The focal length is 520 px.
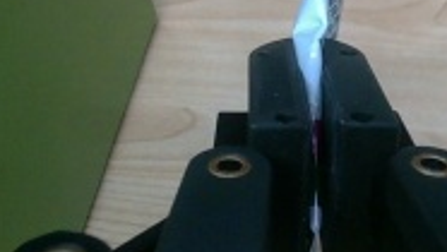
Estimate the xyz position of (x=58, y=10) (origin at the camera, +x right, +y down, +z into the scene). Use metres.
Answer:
(-0.047, -0.033, 0.150)

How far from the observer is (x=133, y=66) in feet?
0.655

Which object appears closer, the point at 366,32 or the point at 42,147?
the point at 42,147

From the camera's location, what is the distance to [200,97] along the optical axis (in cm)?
19.5

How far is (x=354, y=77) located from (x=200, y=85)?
11.5 cm

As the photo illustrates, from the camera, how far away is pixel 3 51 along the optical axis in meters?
0.130

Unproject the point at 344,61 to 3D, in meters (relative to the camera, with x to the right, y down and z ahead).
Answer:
(0.022, -0.012, 0.093)

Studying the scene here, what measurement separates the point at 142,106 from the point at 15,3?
7.4 centimetres

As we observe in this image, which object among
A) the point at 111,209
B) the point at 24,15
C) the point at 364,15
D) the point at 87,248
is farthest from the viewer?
the point at 364,15

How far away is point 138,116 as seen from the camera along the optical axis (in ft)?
0.645

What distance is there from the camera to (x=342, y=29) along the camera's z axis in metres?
0.199

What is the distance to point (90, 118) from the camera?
17.3cm

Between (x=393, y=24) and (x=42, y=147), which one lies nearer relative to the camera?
(x=42, y=147)

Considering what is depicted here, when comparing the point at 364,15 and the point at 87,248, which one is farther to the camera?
the point at 364,15

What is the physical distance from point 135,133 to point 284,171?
120mm

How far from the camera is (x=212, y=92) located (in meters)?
0.196

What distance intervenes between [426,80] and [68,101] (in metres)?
0.119

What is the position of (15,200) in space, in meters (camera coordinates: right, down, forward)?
(-0.053, 0.019, 0.140)

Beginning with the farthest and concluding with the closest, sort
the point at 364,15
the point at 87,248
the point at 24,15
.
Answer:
1. the point at 364,15
2. the point at 24,15
3. the point at 87,248

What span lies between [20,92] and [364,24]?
12.7 cm

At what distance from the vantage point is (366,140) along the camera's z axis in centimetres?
7.6

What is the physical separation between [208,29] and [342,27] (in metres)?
0.055

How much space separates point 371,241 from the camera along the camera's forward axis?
0.083 m
